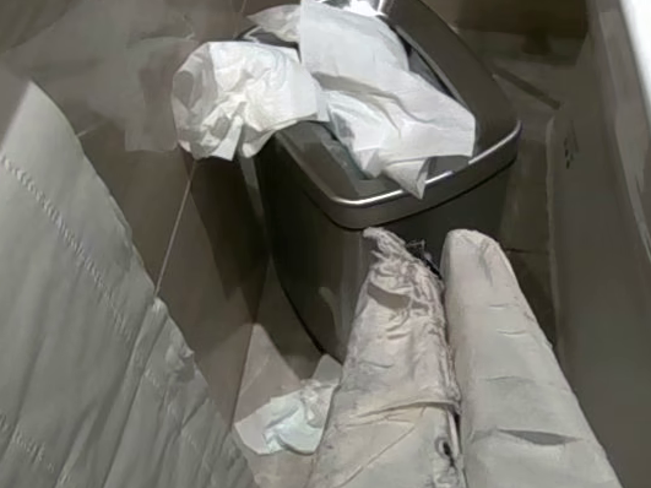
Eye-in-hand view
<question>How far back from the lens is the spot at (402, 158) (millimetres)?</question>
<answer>591 mm</answer>
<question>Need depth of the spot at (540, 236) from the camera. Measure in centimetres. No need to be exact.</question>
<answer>94 cm</answer>
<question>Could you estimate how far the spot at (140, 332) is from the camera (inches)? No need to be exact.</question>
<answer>11 in</answer>
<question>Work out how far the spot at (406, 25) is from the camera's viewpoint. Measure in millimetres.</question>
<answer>697 mm</answer>
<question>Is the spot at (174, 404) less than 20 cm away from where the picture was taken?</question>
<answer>no</answer>
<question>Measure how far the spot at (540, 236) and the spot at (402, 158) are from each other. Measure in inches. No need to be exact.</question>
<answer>16 in</answer>
